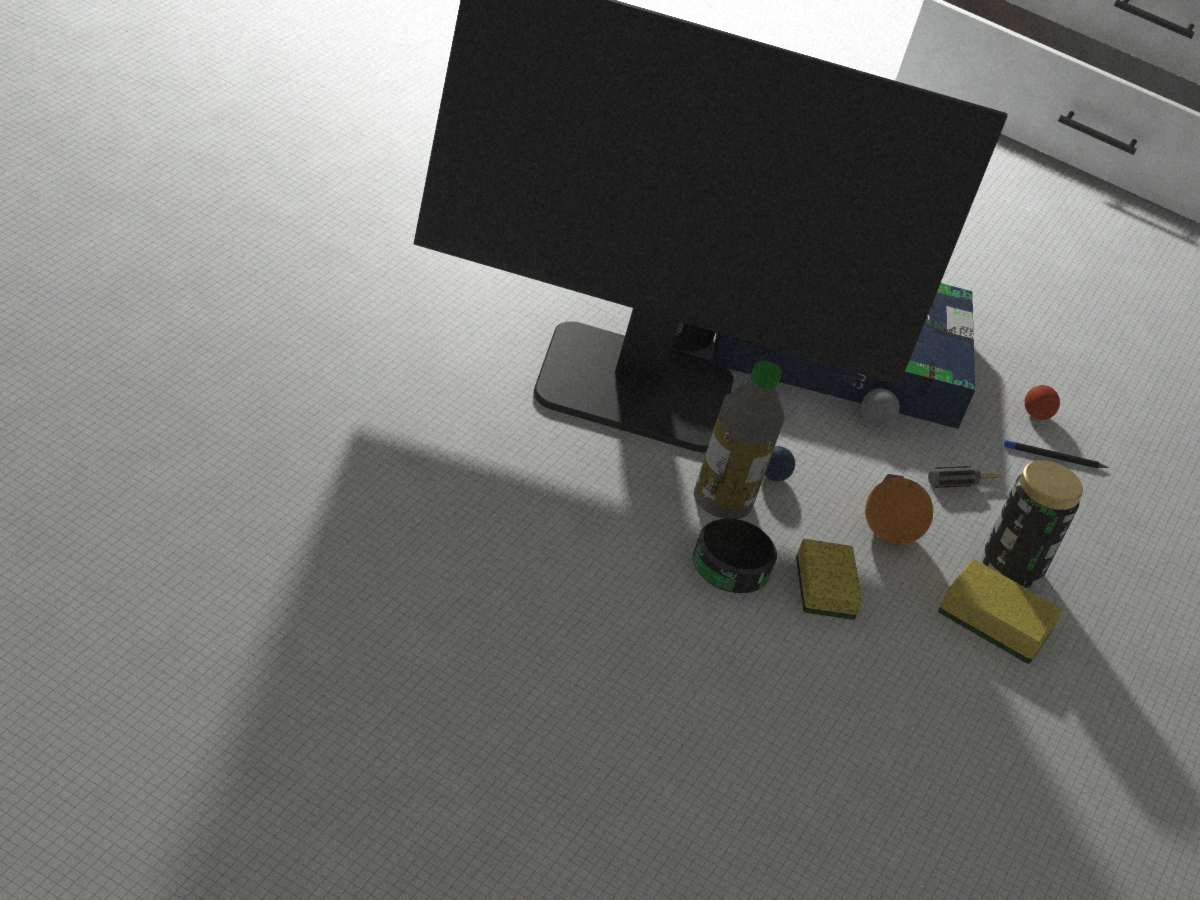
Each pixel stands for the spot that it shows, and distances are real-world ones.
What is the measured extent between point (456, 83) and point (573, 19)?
15.2cm

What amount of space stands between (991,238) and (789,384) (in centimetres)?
53.4

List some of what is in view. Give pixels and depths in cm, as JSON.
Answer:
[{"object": "monitor", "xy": [695, 198], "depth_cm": 211.4}, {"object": "jar", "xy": [1033, 522], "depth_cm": 209.6}]

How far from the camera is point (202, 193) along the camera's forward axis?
2.394m

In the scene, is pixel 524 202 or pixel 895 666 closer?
pixel 895 666

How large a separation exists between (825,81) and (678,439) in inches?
17.44

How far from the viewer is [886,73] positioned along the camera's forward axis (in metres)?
3.046

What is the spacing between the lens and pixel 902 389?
2.339 meters

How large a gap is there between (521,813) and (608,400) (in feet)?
2.020

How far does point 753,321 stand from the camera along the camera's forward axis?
7.201ft

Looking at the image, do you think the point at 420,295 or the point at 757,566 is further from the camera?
the point at 420,295

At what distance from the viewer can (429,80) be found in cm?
272.2

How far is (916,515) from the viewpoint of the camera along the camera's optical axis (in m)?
2.127

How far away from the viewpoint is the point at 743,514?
214.5cm

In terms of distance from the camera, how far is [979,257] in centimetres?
268.3

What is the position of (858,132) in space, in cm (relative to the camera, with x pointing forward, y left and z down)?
(203.2, -26.7, -32.8)

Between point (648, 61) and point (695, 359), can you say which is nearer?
point (648, 61)

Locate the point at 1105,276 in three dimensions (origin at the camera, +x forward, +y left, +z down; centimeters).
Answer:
(271.8, -69.9, -24.0)
